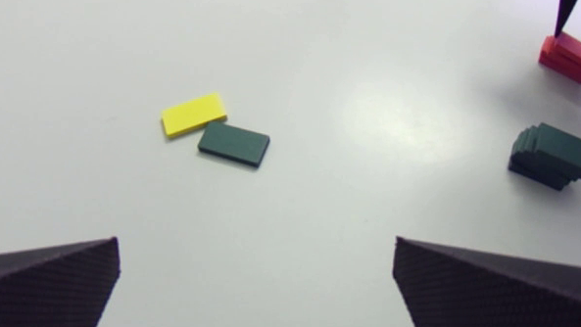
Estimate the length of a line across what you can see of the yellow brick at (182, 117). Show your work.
Physical span ≈ 4.2 cm
Endpoints: (162, 125), (221, 104)
Span in pixels = √((221 - 162)² + (125 - 104)²) = 63 px
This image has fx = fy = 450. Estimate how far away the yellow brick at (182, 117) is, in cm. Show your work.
Distance = focal length · physical span / span in pixels = 450 · 4.2 / 63 = 30.0 cm
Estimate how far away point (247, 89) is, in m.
0.31
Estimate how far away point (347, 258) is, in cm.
23.8
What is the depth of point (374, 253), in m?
0.24
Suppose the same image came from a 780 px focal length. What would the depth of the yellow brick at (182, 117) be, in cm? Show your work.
Distance = focal length · physical span / span in pixels = 780 · 4.2 / 63 = 52.0 cm
